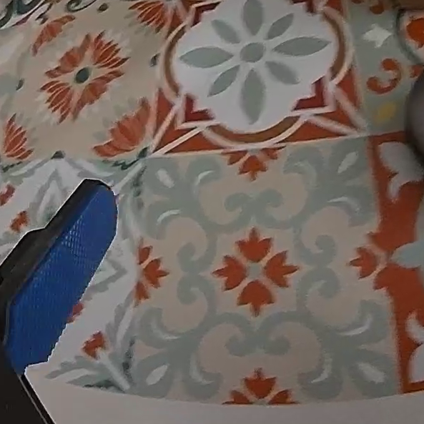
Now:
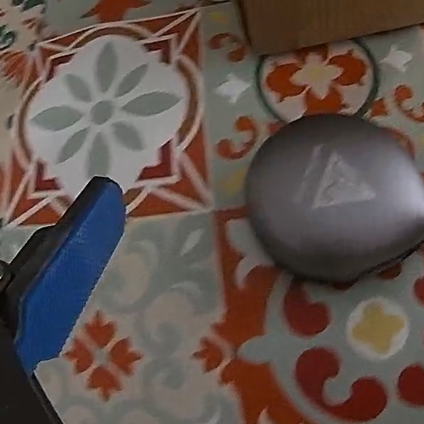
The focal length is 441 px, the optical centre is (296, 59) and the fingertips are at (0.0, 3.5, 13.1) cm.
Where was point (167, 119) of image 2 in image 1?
[319, 59]
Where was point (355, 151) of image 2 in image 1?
out of view
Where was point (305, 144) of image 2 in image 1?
out of view
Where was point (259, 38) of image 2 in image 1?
out of view
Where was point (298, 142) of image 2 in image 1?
out of view
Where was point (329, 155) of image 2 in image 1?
out of view
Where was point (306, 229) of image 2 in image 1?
out of view
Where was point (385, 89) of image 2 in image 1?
out of view
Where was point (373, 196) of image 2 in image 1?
out of view
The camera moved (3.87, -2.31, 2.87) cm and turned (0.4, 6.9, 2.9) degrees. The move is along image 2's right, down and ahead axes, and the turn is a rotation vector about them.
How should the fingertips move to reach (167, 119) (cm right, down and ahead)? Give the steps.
Match in image 1: (319, 59)
Lens distortion: small
Corrected for the turn = (319, 59) rotated by (-0.4, -6.9, -2.9) degrees = (266, 62)
Disparity in x = 266 − 167 = 99 px
Pixels from centre = 266 − 296 = -30 px
Depth = (focal length × move right − pixels from centre × move ahead) ÷ disparity = (441 × 3.87 − (-30) × 2.87) ÷ 99 = (1706.67 − (-86.1)) ÷ 99 = 1792.77 ÷ 99 = 18.1 cm
Right of the camera ≈ -5.5 cm
Down from the camera ≈ 2.6 cm
Offset = (right, down, depth) − fingertips = (-5.5, 2.6, 18.1) − (0.0, 3.5, 13.1) = (-5.5, -0.9, 5.0) cm
Between the fingers? no
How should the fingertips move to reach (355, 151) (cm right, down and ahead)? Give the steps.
Match in image 1: out of view, so can't triangulate
Depth ≈ 13.0 cm
Right of the camera = (x − centre x) × depth ÷ focal length = (355 − 296) × 13.0 ÷ 441 = 1.7 cm
Down from the camera = (y − centre y) × depth ÷ focal length = (151 − 59) × 13.0 ÷ 441 = 2.7 cm
Offset = (right, down, depth) − fingertips = (1.7, 2.7, 13.0) − (0.0, 3.5, 13.1) = (1.7, -0.8, -0.1) cm
Between the fingers? yes
